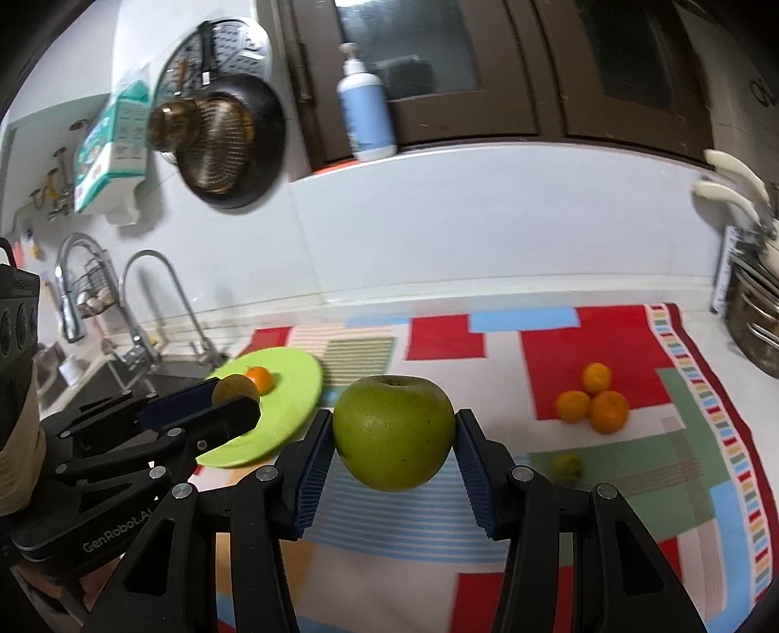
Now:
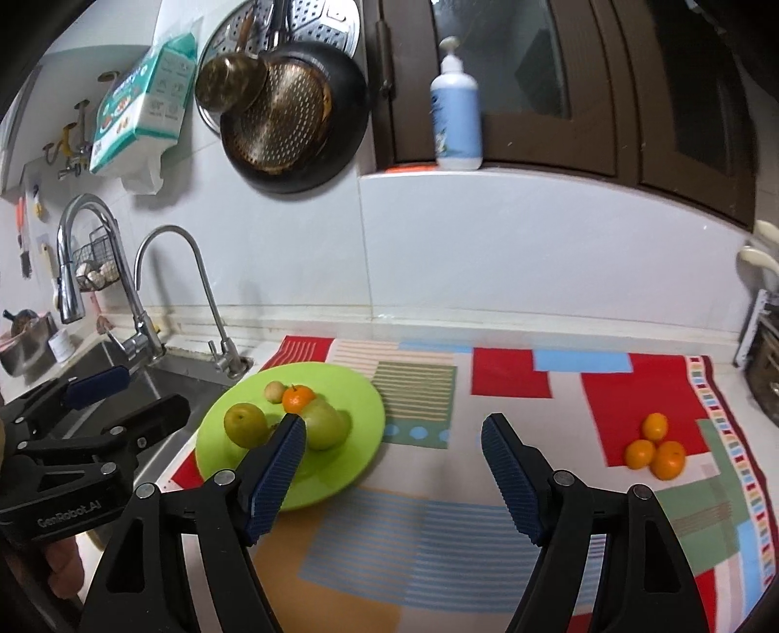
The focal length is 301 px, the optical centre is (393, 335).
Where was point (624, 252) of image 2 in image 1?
[551, 206]
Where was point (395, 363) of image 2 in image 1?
[342, 340]
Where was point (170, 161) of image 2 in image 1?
[142, 194]
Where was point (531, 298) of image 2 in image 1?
[461, 265]
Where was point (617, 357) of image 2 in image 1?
[562, 312]
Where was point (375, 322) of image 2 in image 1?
[325, 306]
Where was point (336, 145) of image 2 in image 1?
[264, 161]
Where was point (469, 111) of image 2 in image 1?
[375, 104]
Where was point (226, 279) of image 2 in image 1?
[202, 288]
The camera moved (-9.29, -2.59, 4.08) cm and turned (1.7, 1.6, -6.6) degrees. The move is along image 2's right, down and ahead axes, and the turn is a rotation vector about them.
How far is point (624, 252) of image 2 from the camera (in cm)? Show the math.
In image 1: (551, 206)
Lens distortion: too large to triangulate
Depth: about 30.7 cm
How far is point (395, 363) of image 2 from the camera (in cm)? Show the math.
In image 1: (342, 340)
Lens distortion: small
Corrected for the turn = (342, 340) rotated by (-1.7, -1.6, 6.6) degrees = (333, 343)
Disparity in x = 333 - 395 = -62 px
Pixels from centre = 333 - 393 = -60 px
Depth = (focal length * move right - pixels from centre * move ahead) / disparity = (301 * (-9.29) - (-60) * 4.08) / (-62) = (-2796.29 - (-244.8)) / (-62) = -2551.49 / (-62) = 41.2 cm
